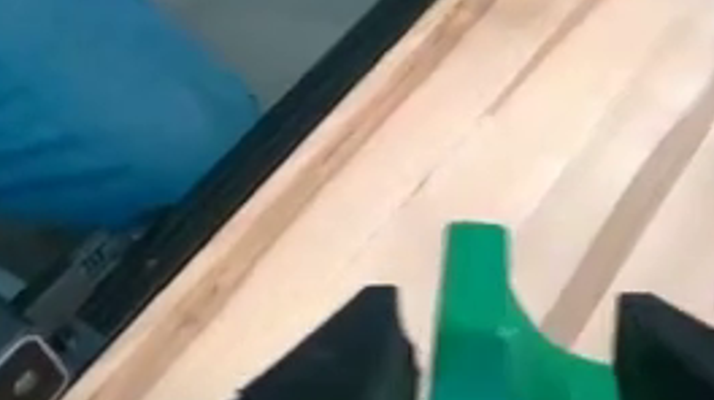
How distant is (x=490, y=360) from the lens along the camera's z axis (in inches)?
4.00

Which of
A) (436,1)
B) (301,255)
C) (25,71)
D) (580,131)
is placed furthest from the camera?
(25,71)

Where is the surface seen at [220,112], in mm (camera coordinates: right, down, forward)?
(-111, -73, 729)

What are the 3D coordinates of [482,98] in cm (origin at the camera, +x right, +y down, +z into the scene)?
(5.8, -4.6, 39.5)

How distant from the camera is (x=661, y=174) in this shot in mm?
379

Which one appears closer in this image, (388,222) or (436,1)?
(388,222)

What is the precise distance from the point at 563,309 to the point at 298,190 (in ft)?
0.392

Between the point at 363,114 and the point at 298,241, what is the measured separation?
0.068 meters

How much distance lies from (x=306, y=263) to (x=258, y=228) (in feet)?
0.083

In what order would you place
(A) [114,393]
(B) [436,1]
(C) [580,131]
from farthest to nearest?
(B) [436,1] → (C) [580,131] → (A) [114,393]

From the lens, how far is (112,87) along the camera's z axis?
68.9 cm

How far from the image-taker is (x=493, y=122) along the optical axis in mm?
390

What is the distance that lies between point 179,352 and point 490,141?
15.9 cm

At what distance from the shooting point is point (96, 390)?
326 mm

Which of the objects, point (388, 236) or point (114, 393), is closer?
point (114, 393)

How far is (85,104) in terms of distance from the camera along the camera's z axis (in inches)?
26.91

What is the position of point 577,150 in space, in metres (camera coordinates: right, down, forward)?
(0.099, -0.022, 0.384)

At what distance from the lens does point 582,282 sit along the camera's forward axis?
353mm

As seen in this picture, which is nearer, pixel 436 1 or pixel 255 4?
pixel 436 1

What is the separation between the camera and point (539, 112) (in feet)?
1.290

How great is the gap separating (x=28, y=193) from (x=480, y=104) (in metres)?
0.454

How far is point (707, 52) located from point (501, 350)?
1.184 feet

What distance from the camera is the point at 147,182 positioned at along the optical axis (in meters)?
0.713
